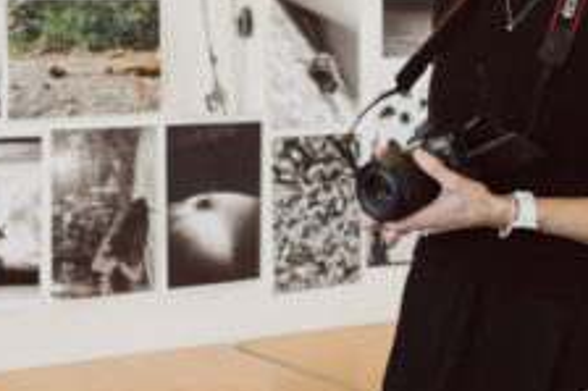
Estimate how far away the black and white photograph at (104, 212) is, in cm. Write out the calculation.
Opposite edges: (103, 127), (103, 295)
Physical size ≈ 31.6 cm
Apparent size = 295 - 127 = 168 px
Focal length ≈ 1350 px
Distance = focal length * physical size / apparent size = 1350 * 31.6 / 168 = 253.9 cm
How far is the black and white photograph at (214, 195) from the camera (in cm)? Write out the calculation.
Opposite edges: (213, 123), (213, 284)
Physical size ≈ 31.7 cm
Apparent size = 284 - 123 = 161 px
Distance = focal length * physical size / apparent size = 1350 * 31.7 / 161 = 265.8 cm
